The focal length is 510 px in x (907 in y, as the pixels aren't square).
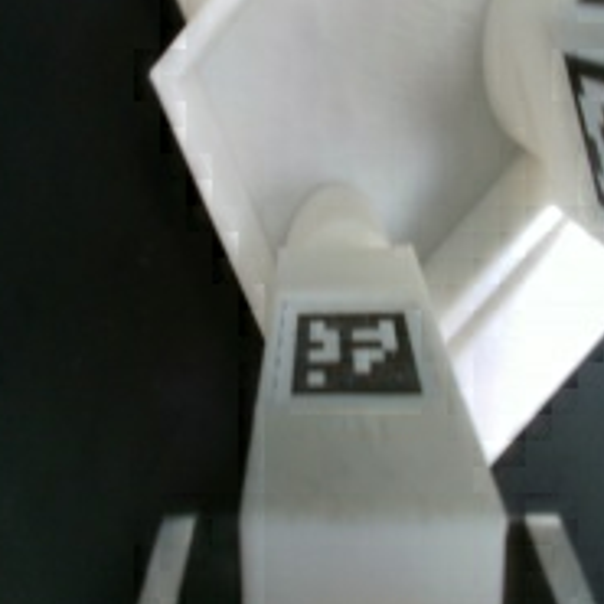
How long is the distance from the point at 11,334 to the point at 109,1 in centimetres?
6.3

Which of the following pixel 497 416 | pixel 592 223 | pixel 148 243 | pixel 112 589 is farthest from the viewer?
pixel 112 589

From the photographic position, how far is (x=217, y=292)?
15.4cm

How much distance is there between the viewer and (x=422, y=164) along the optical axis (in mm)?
145

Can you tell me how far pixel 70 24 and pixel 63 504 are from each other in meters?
0.082

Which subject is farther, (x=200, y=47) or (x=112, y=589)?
(x=112, y=589)

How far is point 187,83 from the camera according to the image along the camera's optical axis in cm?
12.7

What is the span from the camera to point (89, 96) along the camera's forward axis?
0.143 metres

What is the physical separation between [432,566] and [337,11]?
0.325ft

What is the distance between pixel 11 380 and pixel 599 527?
0.618 ft

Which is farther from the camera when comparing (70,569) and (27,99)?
(70,569)

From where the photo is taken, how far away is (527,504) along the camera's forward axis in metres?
0.168

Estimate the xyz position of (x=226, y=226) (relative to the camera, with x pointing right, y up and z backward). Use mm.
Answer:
(-18, 10, -121)

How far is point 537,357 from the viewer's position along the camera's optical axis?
0.127 m

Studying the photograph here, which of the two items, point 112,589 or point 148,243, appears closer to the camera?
point 148,243

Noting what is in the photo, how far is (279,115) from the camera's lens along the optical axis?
142mm

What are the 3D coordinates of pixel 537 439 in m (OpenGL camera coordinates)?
(0.075, -0.025, -0.164)

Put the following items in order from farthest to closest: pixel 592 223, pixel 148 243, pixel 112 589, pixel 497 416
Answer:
pixel 112 589 → pixel 148 243 → pixel 497 416 → pixel 592 223

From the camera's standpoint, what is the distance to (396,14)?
138 millimetres

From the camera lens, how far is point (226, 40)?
138 millimetres

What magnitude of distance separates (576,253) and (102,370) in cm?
13.2

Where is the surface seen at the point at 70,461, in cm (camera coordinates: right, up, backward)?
(-7.1, -2.8, -16.3)

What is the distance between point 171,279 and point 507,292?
93mm
